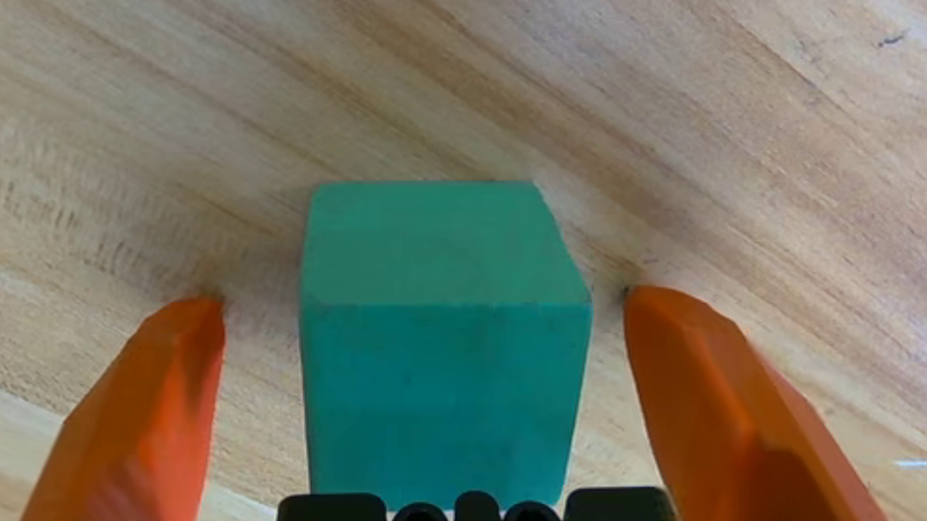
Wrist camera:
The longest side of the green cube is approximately 0.055 meters.
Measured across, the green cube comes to 0.038 meters.
